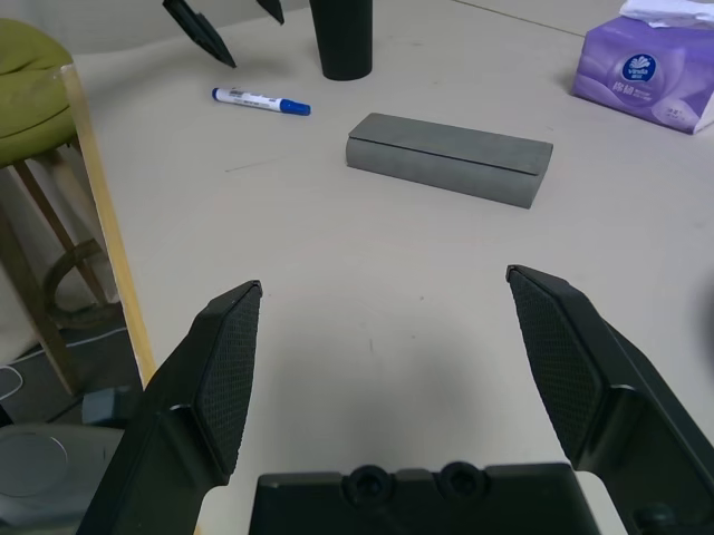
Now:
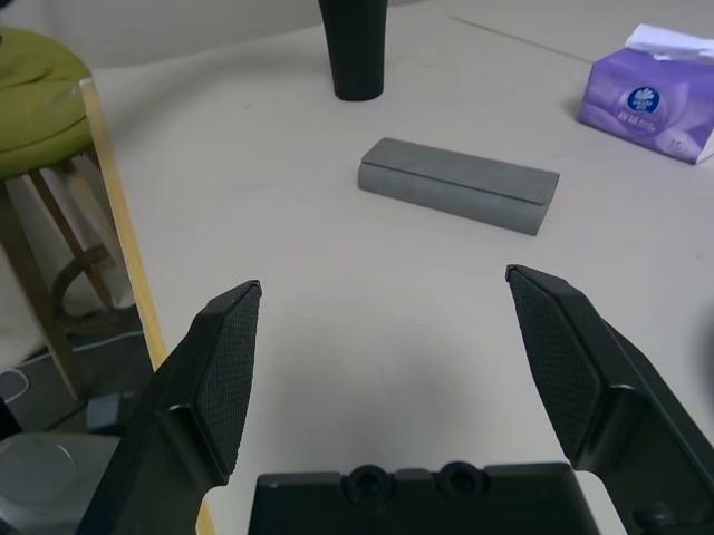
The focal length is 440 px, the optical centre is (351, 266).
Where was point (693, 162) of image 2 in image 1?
[690, 131]
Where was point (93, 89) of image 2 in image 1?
[74, 76]
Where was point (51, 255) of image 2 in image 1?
[42, 250]
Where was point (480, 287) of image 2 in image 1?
[473, 260]
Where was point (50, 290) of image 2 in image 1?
[42, 285]
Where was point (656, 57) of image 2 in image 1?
[651, 24]
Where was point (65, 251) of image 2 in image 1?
[55, 245]
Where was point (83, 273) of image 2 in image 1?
[74, 268]
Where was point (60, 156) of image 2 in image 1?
[44, 147]
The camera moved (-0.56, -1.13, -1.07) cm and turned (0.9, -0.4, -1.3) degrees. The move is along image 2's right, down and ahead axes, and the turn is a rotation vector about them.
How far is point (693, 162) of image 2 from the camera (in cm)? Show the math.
Same point in image 1: (690, 131)
Lens distortion: small
With the camera's turn undone = (690, 131) rotated by (-0.9, 0.4, 1.3) degrees = (696, 146)
Shift in y = 146 - 162 = -16 px
Pixels from centre = 146 - 266 = -120 px
Depth = (focal length * move down - pixels from centre * move ahead) / shift = (440 * (-1.13) - (-120) * (-1.07)) / (-16) = (-497.2 - 128.4) / (-16) = -625.6 / (-16) = 39.1 cm
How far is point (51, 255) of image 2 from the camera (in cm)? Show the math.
Same point in image 1: (42, 250)
Lens distortion: small
With the camera's turn undone = (42, 250) rotated by (-0.9, 0.4, 1.3) degrees = (47, 250)
Shift in y = 250 - 255 = -5 px, too small to triangulate
Depth ≈ 109.1 cm
